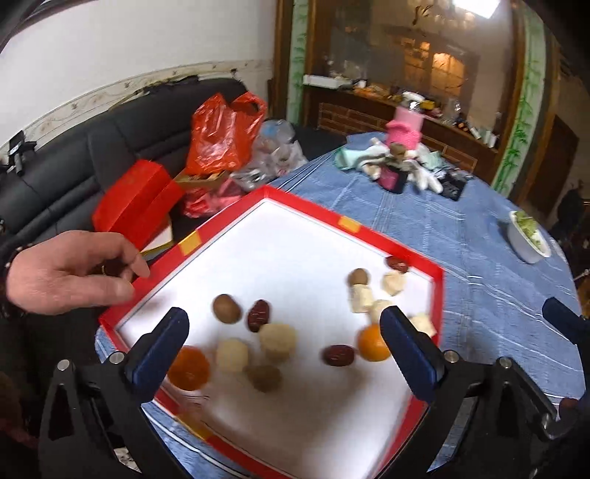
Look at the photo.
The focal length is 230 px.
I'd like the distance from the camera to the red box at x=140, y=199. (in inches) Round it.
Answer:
23 in
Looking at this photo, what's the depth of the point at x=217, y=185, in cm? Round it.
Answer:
75 cm
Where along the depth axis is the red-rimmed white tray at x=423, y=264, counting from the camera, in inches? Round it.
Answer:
9 in
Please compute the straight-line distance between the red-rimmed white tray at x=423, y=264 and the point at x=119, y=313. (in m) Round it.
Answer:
0.33 m
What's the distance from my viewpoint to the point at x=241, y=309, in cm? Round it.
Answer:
20 cm
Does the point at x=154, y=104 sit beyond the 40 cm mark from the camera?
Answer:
yes
